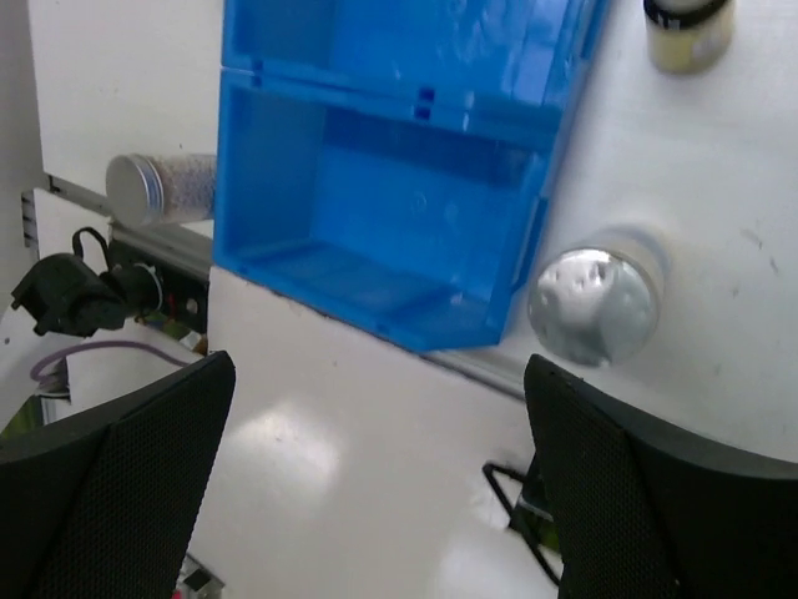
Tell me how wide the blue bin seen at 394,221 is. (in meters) 0.151 meters
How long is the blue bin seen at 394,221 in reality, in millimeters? Approximately 251 millimeters.
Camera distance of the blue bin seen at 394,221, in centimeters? It's 44.0 centimeters away.
